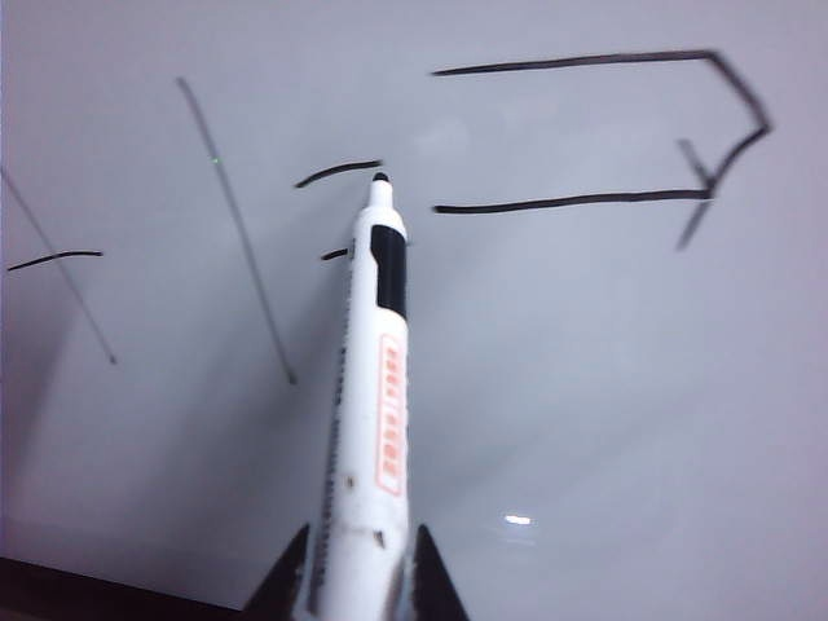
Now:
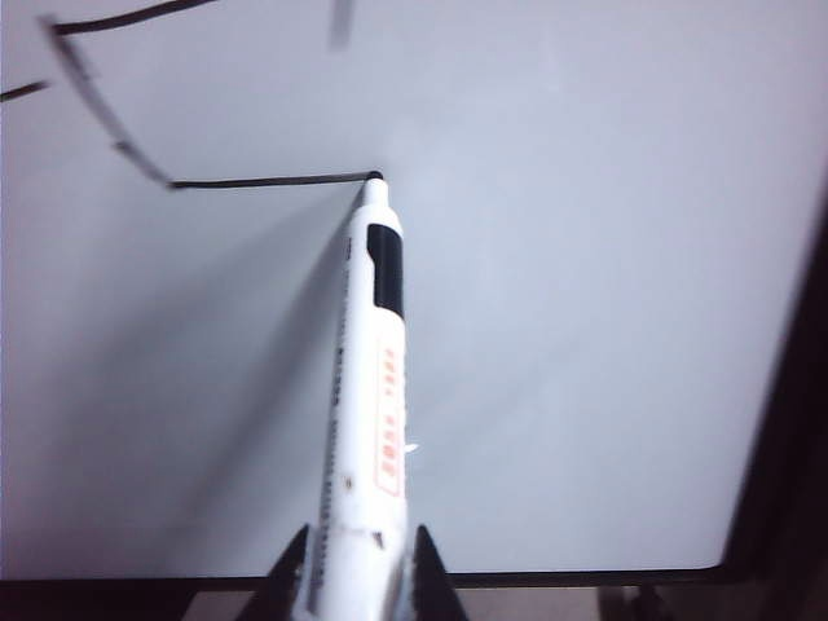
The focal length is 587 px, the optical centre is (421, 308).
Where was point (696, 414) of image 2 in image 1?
out of view
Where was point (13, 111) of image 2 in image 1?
hidden
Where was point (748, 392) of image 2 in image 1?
out of view
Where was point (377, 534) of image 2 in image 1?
moved
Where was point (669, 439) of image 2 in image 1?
out of view
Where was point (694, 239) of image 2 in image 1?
out of view
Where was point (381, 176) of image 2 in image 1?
moved
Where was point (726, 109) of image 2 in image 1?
out of view
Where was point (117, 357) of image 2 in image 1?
hidden
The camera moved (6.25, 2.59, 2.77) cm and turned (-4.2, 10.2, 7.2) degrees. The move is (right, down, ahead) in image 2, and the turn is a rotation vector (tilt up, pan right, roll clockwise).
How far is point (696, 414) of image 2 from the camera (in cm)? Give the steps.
Same point in image 1: out of view, so can't triangulate
Depth by eye ~ 23.1 cm
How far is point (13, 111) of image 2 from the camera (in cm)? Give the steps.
Same point in image 1: hidden, so can't triangulate
Depth by eye ~ 16.4 cm
